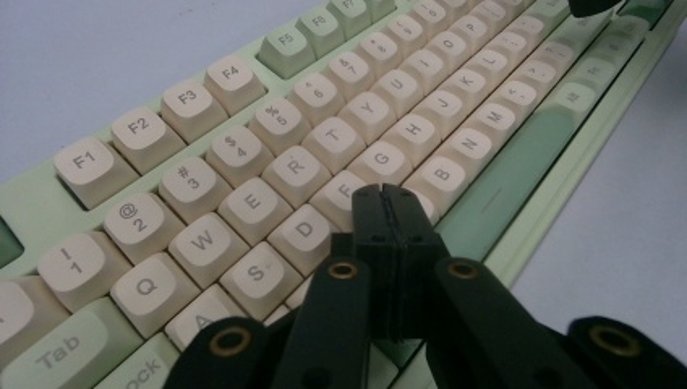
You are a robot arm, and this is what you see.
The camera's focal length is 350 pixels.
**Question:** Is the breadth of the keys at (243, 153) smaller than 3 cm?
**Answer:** Yes

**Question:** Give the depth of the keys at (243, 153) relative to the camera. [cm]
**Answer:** ~11.8 cm

